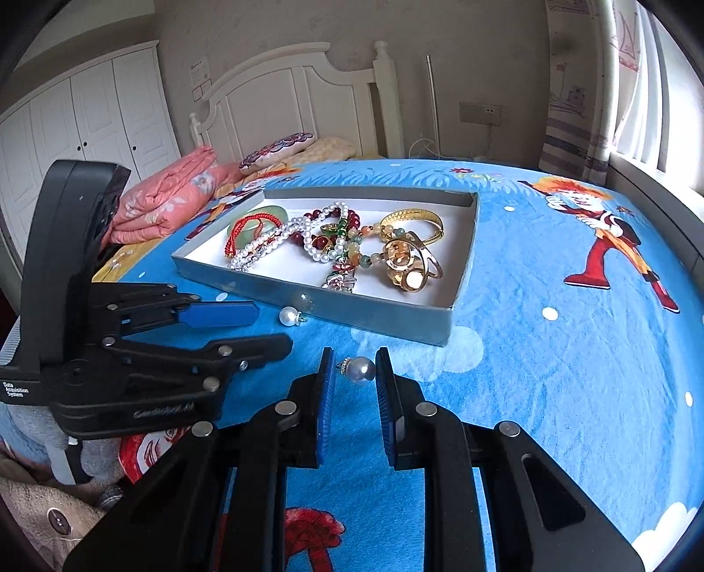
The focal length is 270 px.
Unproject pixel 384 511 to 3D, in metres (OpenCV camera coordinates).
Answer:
(0.013, 0.096, 0.089)

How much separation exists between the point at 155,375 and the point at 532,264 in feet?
0.85

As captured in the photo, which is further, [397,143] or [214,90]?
[214,90]

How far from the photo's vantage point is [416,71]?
832 mm

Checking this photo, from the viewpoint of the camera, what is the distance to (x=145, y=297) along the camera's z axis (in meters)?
0.14

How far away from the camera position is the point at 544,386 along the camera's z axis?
0.12 metres

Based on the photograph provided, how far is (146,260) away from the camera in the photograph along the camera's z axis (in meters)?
0.35

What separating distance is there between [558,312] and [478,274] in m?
0.07

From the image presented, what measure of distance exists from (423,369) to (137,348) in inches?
5.81

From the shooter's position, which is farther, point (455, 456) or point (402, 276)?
point (402, 276)

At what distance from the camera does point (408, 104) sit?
948mm

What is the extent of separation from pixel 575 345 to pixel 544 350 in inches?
1.02

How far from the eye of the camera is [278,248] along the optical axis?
27.4 centimetres

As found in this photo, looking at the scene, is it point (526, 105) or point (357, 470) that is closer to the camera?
point (357, 470)

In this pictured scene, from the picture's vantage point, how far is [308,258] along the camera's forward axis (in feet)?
0.81

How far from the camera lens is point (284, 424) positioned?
0.07 meters

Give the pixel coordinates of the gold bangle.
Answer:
(406, 274)

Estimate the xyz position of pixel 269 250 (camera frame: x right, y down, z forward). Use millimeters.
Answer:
(-87, -42, 267)
